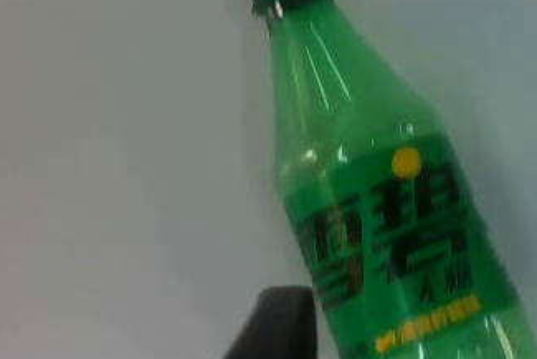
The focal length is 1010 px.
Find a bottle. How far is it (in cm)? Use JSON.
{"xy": [428, 325], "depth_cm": 31.2}
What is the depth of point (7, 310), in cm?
36.2
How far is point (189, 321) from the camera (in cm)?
36.3
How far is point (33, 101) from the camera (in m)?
0.382
